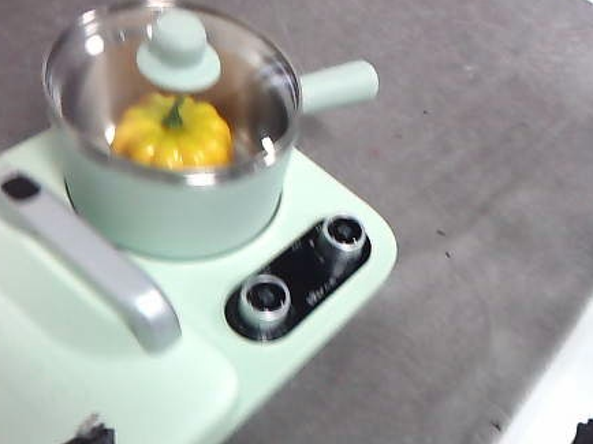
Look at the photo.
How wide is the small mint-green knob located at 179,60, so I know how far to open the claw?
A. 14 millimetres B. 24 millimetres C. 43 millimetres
C
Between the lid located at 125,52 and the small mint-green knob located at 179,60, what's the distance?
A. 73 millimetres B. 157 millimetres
A
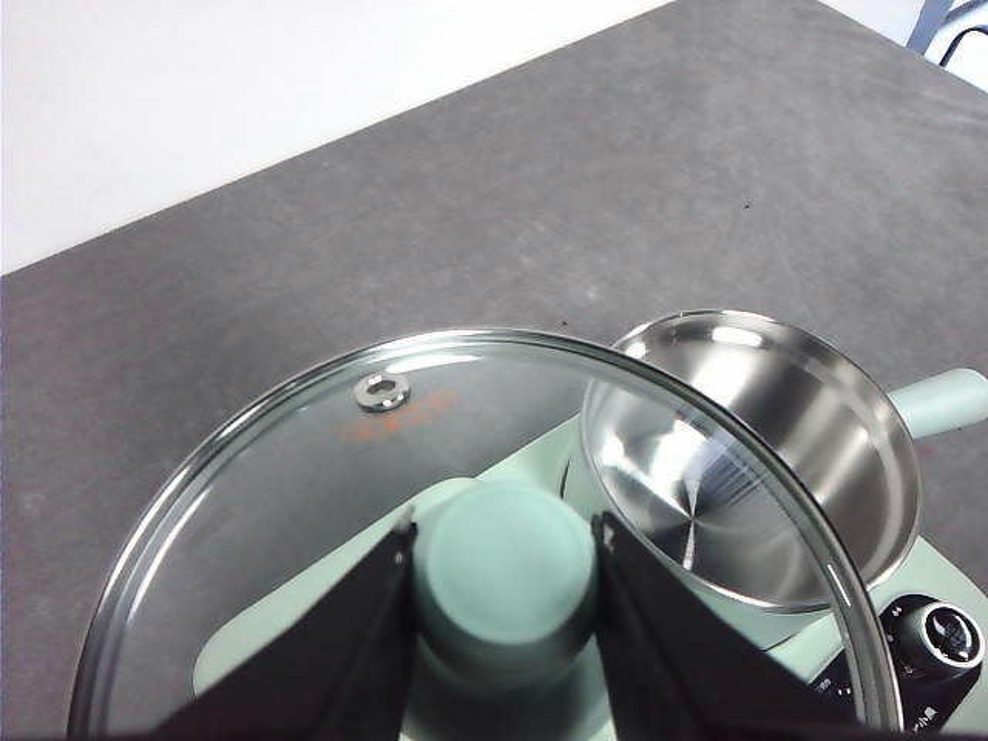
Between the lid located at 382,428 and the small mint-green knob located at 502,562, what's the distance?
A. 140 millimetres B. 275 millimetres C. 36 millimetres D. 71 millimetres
D
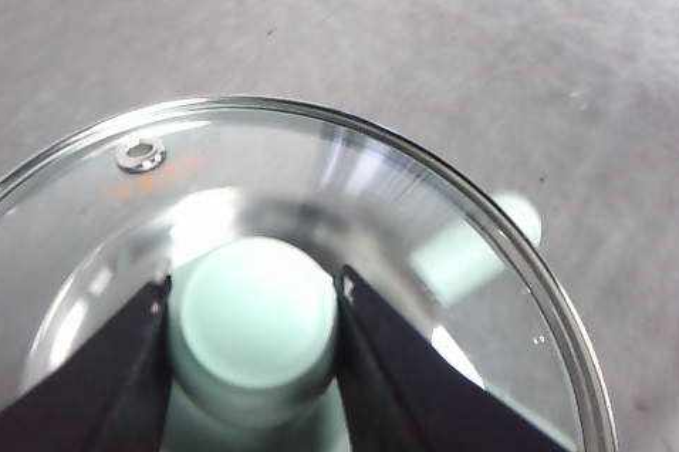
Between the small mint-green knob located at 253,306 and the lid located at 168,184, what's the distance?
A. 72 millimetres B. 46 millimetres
A
